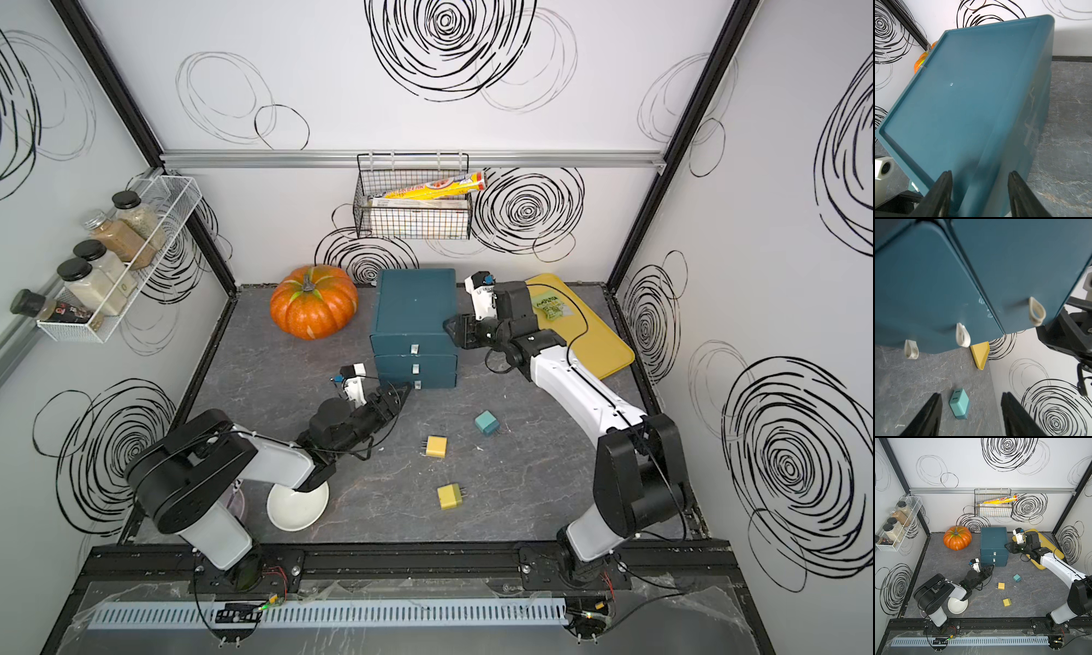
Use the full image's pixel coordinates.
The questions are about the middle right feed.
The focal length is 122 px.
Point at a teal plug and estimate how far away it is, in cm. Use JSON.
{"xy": [959, 407], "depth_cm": 25.5}
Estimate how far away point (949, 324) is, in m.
0.127
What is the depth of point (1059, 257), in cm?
7.0
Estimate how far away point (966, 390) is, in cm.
34.6
